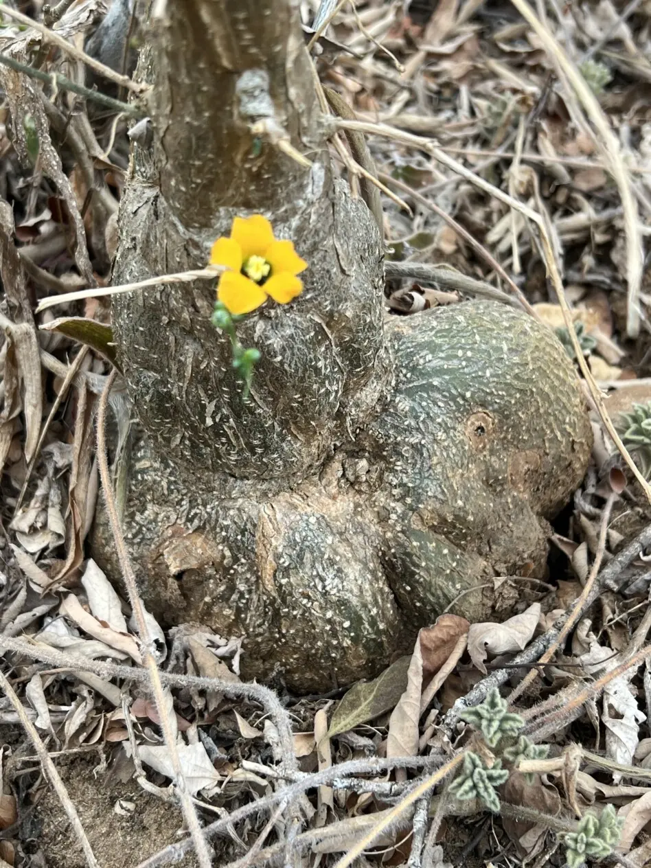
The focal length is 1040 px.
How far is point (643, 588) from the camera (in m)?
0.336
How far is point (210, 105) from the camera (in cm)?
23.8
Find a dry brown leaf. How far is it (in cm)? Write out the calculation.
Location: (80, 481)
Opposite edges: (69, 576), (85, 385)
Size in pixels = √((85 − 69)² + (576 − 385)²) = 192 px
Physical size ≈ 6.1 cm
Depth = focal length × physical size ÷ size in pixels = 1040 × 6.1 ÷ 192 = 33.0 cm
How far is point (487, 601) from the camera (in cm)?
33.5
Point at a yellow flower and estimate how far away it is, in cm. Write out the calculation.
Location: (255, 266)
Opposite edges: (235, 218), (281, 304)
Size in pixels = √((281 − 235)² + (304 − 218)²) = 98 px
Physical size ≈ 2.2 cm
Depth = focal length × physical size ÷ size in pixels = 1040 × 2.2 ÷ 98 = 23.3 cm
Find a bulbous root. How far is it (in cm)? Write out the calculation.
Location: (377, 507)
Opposite edges: (165, 621), (578, 392)
Size in pixels = √((578 − 165)² + (621 − 392)²) = 472 px
Physical size ≈ 14.8 cm
Depth = focal length × physical size ÷ size in pixels = 1040 × 14.8 ÷ 472 = 32.6 cm
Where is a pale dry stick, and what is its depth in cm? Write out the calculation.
Location: (576, 606)
Opposite edges: (512, 703), (617, 495)
Size in pixels = √((617 − 512)² + (703 − 495)²) = 233 px
Physical size ≈ 7.1 cm
Depth = focal length × physical size ÷ size in pixels = 1040 × 7.1 ÷ 233 = 31.7 cm
